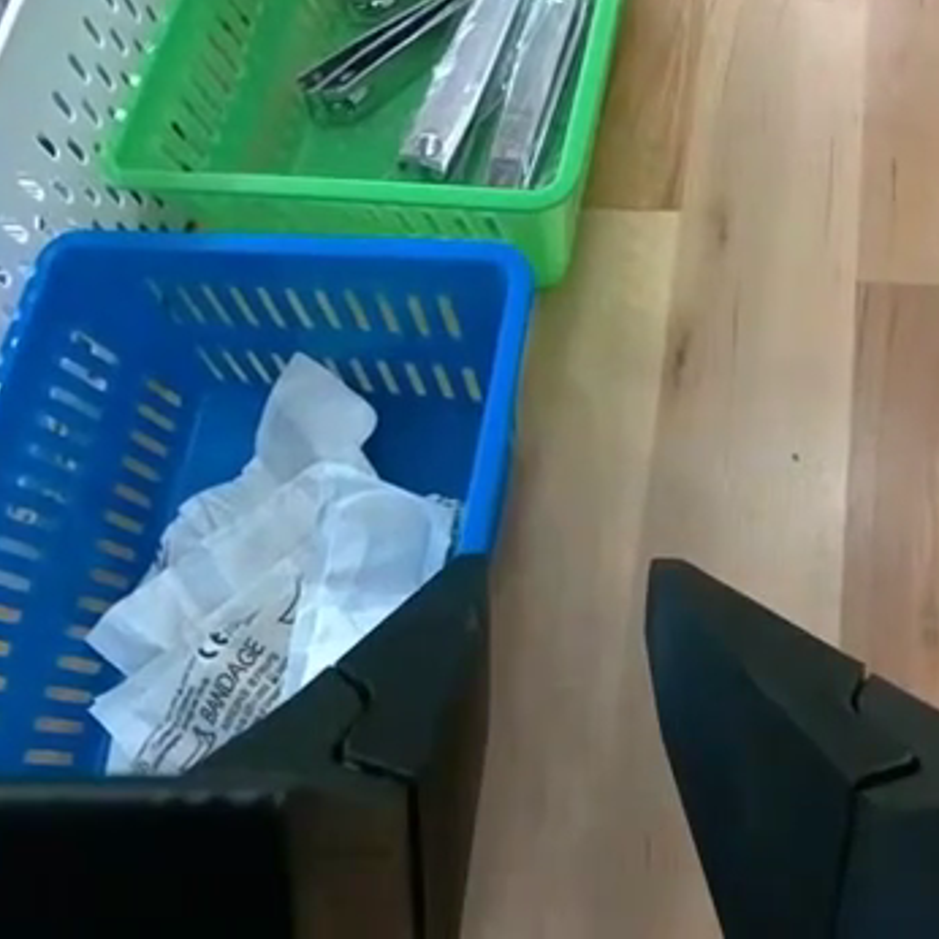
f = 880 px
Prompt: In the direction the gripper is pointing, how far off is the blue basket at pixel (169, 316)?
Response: About 111 mm.

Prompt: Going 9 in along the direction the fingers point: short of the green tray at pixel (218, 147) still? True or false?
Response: False.

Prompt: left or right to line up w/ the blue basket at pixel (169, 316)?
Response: Left.

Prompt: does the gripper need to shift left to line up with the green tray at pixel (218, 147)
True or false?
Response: True.

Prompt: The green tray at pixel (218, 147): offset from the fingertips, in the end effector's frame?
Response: Left 83 mm / up 54 mm / forward 148 mm.

